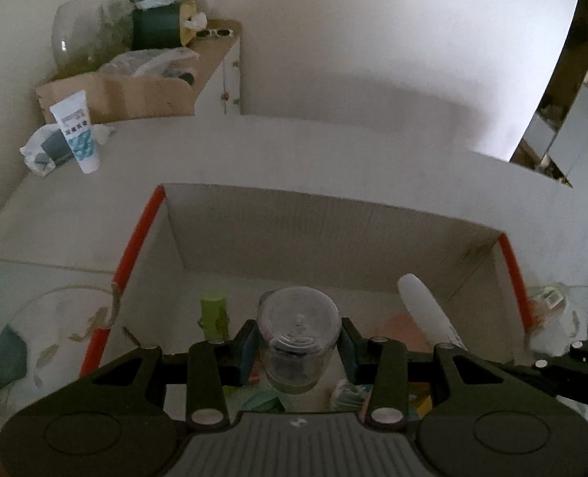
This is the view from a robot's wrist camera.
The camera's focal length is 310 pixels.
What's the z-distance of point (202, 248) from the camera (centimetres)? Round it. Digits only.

26

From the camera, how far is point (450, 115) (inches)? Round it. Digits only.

43

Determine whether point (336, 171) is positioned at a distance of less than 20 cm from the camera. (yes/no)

no

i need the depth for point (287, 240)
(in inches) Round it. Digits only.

10

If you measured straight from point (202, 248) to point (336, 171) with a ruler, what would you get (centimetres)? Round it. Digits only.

22

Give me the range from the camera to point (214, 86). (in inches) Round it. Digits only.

24

